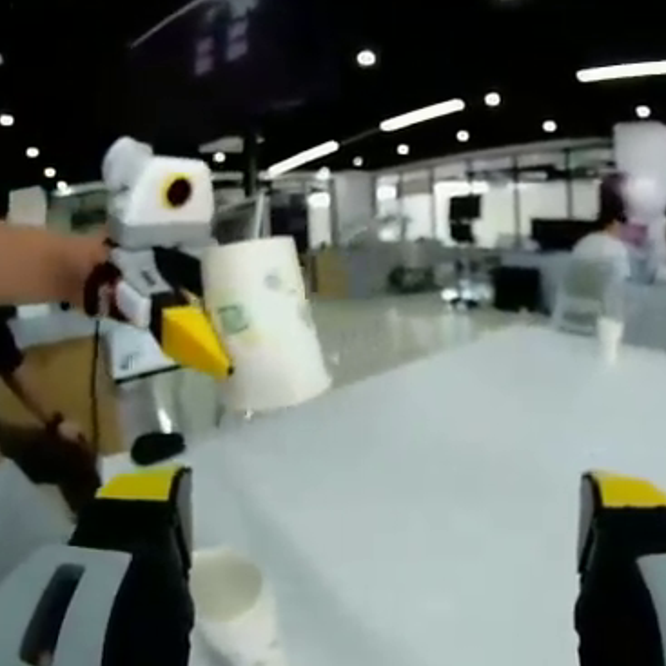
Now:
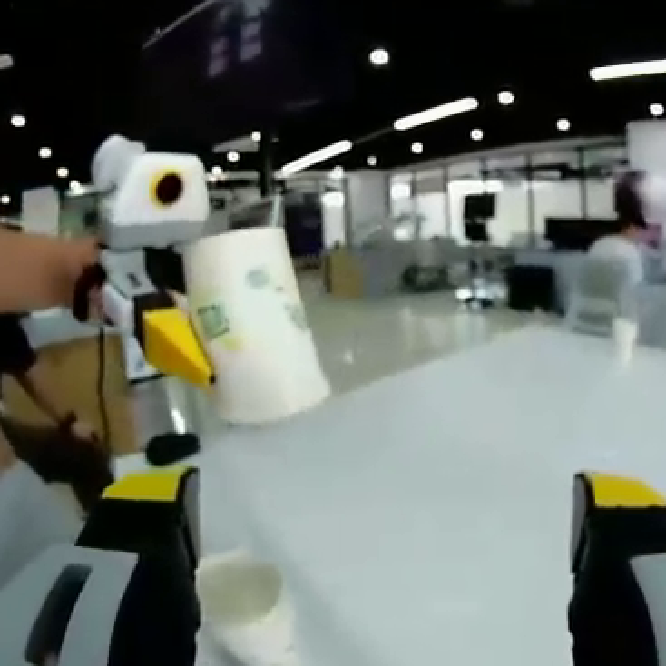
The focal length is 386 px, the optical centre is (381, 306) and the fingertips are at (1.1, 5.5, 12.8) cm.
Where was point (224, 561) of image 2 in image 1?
[206, 558]
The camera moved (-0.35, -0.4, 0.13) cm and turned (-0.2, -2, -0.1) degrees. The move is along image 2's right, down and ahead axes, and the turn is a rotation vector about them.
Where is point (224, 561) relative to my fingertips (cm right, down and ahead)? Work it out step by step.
Match in image 1: (206, 558)
Lens distortion: too large to triangulate
Depth by eye ≈ 22.2 cm
Right of the camera ≈ -11.7 cm
Down from the camera ≈ 18.9 cm
Offset = (right, down, depth) - fingertips = (-11.7, 18.9, 22.2) - (1.1, 5.5, 12.8) = (-12.8, 13.4, 9.4) cm
Between the fingers? no
